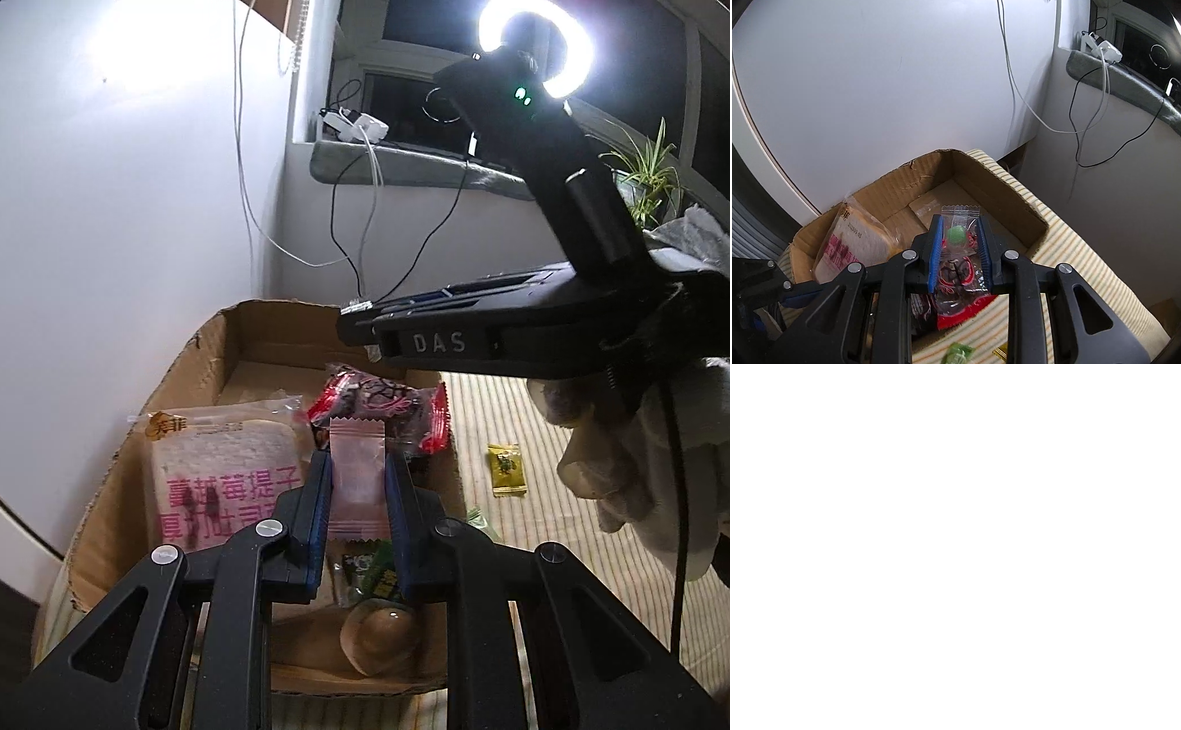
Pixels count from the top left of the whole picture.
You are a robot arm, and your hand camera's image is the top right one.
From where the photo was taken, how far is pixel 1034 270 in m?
0.067

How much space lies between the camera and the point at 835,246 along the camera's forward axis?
0.150 m

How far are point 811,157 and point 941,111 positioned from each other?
0.214 metres

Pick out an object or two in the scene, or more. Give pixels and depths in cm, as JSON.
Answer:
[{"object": "red-and-black snack bag", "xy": [956, 286], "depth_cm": 12.2}, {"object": "bread pack", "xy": [851, 245], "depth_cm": 14.6}, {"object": "cardboard box", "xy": [985, 178], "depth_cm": 21.5}, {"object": "green candy", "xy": [956, 233], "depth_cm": 11.8}, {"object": "striped cloth", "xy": [1073, 253], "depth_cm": 18.8}]

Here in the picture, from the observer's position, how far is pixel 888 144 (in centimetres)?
25.9

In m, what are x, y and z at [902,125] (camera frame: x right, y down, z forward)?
(-0.082, -0.084, 0.254)

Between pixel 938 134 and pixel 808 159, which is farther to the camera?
pixel 938 134

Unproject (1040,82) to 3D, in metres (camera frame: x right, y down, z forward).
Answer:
(0.224, -0.265, 0.389)

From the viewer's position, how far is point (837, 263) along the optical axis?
144 millimetres

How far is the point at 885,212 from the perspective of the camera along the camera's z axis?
0.226 meters

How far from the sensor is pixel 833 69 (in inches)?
5.46

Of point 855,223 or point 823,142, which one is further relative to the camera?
point 823,142

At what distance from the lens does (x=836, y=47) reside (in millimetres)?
124

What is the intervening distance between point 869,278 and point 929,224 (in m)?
0.161

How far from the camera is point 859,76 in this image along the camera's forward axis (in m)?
0.167

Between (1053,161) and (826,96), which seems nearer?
(826,96)

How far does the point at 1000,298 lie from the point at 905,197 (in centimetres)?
17.7

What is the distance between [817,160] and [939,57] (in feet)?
0.744
